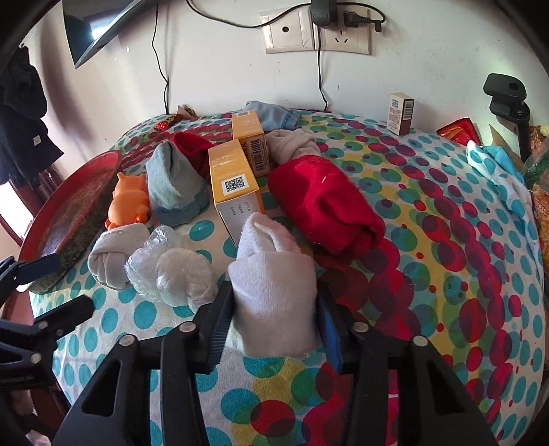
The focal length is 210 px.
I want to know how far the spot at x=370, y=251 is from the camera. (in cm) Roughly 14.6 centimeters
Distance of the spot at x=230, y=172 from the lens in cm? Roughly 14.5 centimeters
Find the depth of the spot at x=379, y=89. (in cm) Roughly 25.0 centimeters
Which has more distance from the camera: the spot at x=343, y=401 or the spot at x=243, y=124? The spot at x=243, y=124
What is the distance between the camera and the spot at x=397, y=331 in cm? Roughly 10.6 centimeters
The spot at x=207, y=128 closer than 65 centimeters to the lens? Yes
